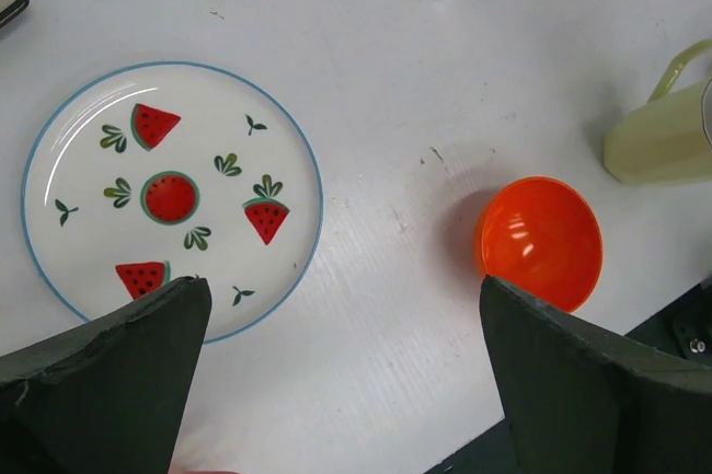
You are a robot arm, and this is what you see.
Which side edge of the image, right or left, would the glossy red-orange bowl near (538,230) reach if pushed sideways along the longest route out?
left
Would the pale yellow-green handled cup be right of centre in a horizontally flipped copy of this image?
no
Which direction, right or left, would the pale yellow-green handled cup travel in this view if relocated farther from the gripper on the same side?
right
